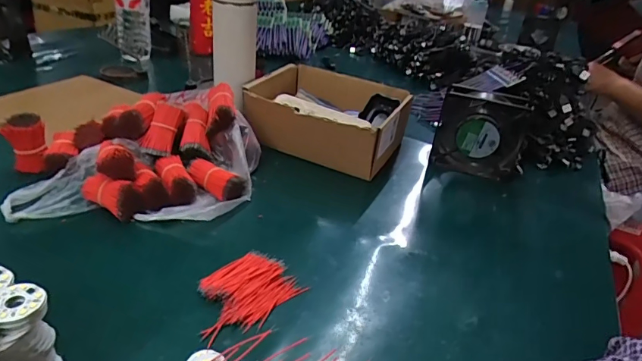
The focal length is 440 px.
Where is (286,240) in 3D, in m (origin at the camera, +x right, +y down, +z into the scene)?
(-0.038, 0.067, 0.490)

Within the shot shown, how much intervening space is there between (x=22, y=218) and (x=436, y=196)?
0.511 metres

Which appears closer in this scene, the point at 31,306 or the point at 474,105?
the point at 31,306

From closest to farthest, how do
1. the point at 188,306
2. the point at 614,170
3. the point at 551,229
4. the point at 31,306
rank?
the point at 31,306
the point at 188,306
the point at 551,229
the point at 614,170

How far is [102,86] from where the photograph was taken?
0.782 meters

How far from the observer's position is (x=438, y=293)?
43.2 cm

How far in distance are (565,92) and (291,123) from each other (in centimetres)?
45.3

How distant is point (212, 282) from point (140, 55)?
0.672 meters

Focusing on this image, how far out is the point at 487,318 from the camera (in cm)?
41.3

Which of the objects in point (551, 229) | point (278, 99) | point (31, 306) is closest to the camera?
point (31, 306)

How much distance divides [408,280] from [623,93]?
0.922 metres

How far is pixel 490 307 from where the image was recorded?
0.424 metres

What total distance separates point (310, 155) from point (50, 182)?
0.327 m

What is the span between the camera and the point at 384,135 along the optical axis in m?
0.600

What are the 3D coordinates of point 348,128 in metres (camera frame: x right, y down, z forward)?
(0.036, -0.069, 0.575)

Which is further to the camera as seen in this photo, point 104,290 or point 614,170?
point 614,170

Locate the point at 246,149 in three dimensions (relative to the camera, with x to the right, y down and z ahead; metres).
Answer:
(-0.101, -0.042, 0.592)

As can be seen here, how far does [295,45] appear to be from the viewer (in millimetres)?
1074

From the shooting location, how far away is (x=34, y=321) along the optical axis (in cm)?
26.7

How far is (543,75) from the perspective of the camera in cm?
71.1

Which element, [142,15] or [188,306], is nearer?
[188,306]

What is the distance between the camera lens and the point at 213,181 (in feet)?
1.722

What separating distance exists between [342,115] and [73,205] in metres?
0.376
